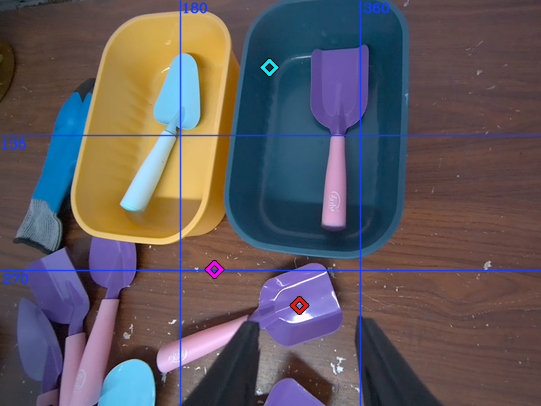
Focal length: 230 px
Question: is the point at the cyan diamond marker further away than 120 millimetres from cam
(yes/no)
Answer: Yes

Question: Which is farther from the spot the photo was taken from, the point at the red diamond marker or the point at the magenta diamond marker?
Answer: point at the magenta diamond marker

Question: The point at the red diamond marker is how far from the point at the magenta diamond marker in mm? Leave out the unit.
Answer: 114

